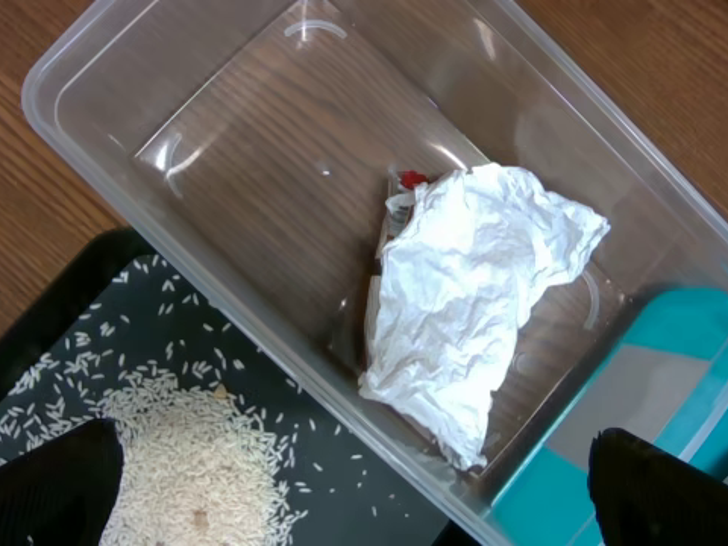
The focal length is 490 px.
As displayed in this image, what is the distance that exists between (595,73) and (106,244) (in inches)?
13.11

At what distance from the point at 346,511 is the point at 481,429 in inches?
4.14

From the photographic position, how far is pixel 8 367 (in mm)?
262

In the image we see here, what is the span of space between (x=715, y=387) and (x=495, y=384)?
101mm

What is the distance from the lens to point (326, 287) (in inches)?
11.92

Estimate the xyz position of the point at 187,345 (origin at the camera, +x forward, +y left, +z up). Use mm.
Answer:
(284, 103, -42)

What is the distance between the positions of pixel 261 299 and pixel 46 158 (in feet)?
0.49

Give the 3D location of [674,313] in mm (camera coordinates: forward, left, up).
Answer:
(326, -205, -27)

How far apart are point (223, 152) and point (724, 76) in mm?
356

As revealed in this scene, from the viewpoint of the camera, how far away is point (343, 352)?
0.993 feet

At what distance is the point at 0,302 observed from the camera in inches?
10.75

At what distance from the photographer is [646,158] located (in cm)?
23.3

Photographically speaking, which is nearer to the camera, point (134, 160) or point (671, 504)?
point (671, 504)

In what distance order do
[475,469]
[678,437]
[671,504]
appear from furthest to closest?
[475,469] → [678,437] → [671,504]

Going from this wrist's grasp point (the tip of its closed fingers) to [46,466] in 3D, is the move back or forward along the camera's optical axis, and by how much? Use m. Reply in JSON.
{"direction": "back", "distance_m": 0.023}

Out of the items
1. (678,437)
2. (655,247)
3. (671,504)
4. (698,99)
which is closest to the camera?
(671,504)

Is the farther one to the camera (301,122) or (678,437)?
(301,122)

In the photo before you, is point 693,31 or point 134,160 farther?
point 693,31

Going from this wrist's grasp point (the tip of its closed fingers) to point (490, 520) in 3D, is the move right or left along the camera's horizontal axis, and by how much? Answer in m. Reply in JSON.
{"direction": "right", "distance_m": 0.064}

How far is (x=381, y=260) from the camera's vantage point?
0.25m

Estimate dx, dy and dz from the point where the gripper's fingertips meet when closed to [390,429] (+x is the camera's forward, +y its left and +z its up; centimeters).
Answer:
(13.1, -1.4, -3.8)

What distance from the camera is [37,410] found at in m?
0.27

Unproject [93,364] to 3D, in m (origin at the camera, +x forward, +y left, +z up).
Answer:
(0.276, 0.154, -0.052)

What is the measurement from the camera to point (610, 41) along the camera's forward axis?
0.34 metres

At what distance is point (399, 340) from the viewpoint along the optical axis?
0.24 metres

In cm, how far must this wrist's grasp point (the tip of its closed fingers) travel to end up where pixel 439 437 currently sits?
16.0

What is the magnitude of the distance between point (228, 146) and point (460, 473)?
240 millimetres
